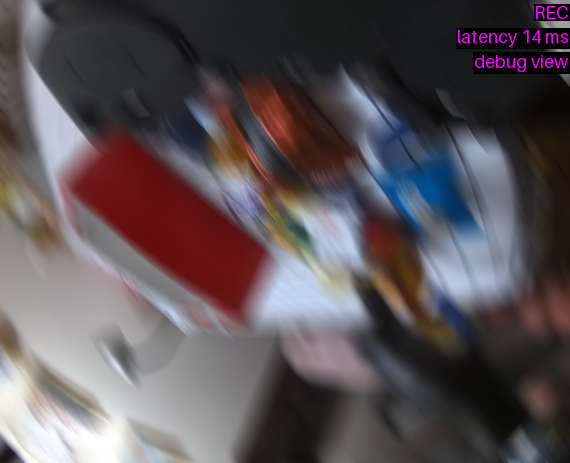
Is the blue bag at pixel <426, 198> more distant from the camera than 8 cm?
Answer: yes
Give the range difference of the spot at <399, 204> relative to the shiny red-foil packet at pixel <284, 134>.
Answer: approximately 3.3 cm
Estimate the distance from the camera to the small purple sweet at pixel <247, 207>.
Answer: approximately 29.7 cm
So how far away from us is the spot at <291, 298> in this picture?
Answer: approximately 48.8 cm
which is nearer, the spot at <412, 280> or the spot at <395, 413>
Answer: the spot at <412, 280>
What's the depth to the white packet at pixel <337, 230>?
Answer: approximately 22.6 cm
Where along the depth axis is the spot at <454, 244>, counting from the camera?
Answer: approximately 23.8 cm
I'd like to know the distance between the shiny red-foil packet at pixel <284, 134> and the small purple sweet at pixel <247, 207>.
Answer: approximately 15.5 cm
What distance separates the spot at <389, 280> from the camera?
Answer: approximately 19.9 cm
